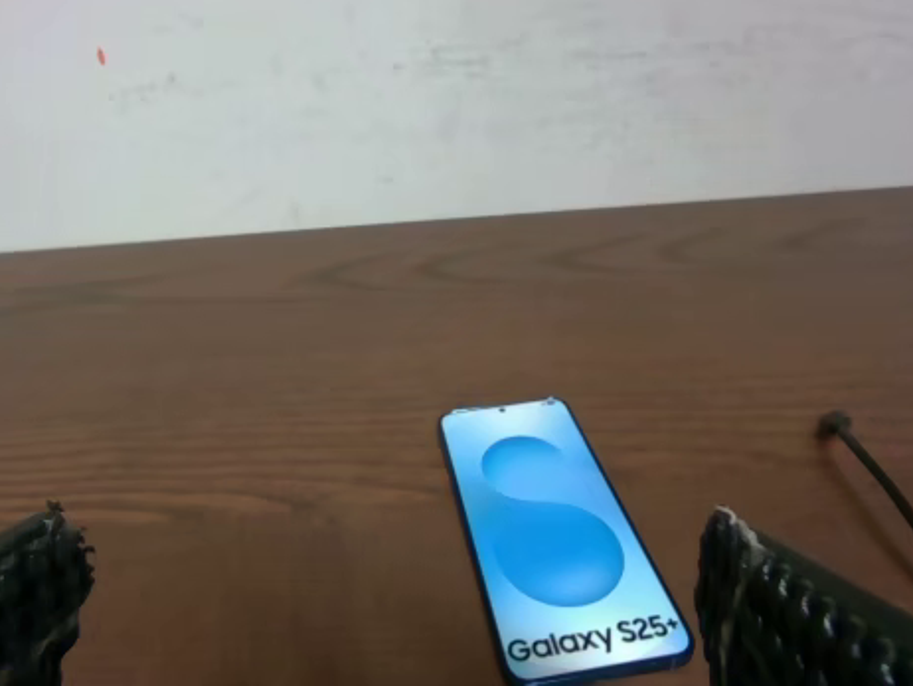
- How far should I advance the hand so its fingertips are level with the phone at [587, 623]? Answer in m. Reply in plain English.
- 0.11 m.
- alignment move for the phone? Answer in m. Reply in plain English.
- It needs 0.08 m right and 0.14 m down.
